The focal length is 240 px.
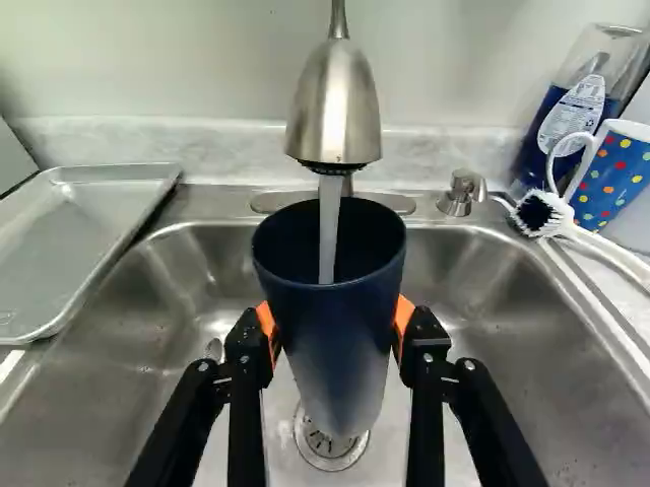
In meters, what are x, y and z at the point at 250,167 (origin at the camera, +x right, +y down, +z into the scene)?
(-0.146, -0.148, 0.420)

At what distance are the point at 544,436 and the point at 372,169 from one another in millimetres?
445

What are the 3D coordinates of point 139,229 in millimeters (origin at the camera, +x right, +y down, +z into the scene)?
(-262, -31, 323)

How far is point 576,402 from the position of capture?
260mm

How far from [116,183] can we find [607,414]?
2.373ft

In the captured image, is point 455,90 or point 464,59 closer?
point 464,59

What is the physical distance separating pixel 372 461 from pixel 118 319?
0.38 m

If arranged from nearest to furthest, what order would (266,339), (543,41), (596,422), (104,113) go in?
(266,339)
(596,422)
(543,41)
(104,113)

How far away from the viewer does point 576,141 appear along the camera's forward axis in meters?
0.32

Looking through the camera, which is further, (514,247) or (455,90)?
(455,90)

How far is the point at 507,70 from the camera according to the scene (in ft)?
1.17

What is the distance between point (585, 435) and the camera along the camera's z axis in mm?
246

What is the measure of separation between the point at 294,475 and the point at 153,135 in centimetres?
54.6

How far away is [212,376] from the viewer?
11.7 centimetres

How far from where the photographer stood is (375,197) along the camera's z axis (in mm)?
399

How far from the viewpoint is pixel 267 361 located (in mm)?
135

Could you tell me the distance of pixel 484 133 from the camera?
0.40 metres

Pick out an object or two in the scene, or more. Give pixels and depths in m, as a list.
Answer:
- spotted cup [611,176]: 0.293 m
- faucet [335,107]: 0.114 m
- brush [540,213]: 0.325 m
- sink [538,316]: 0.314 m
